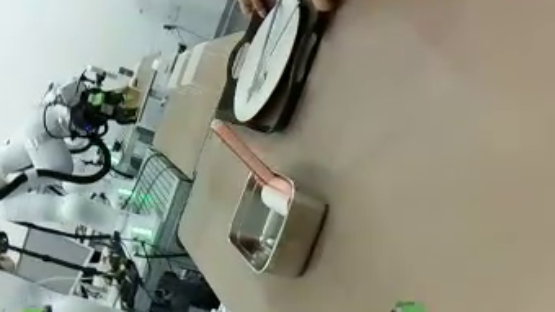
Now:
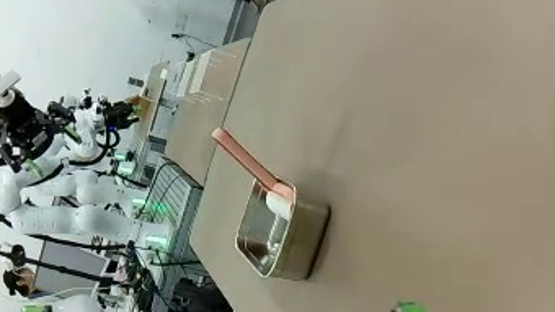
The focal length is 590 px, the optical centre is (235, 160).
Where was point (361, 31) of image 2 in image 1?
[363, 28]
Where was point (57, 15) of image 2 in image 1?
[50, 2]
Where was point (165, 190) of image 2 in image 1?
[152, 181]
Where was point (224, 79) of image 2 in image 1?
[217, 72]
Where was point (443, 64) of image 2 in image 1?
[448, 64]
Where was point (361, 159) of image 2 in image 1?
[360, 156]
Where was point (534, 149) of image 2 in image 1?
[541, 153]
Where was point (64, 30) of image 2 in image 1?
[56, 17]
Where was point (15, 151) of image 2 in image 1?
moved
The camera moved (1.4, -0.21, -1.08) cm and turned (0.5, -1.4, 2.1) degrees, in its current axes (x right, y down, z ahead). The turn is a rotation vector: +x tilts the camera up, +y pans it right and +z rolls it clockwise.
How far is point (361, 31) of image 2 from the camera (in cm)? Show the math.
In image 1: (363, 28)
Lens distortion: small
With the camera's turn undone = (363, 28) rotated by (-0.5, 1.4, -2.1) degrees = (373, 28)
Shift in x = 373 - 361 = 12 px
Pixels from centre = 373 - 235 = 138 px
Depth = (focal length · move right - pixels from centre · move ahead) / shift = (590 · 1.4 - 138 · (-1.08)) / 12 = (826 - (-149.04)) / 12 = 975.04 / 12 = 81.3 cm
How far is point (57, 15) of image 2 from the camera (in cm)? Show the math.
In image 1: (50, 2)
Lens distortion: too large to triangulate
Depth by eye ≈ 461.8 cm
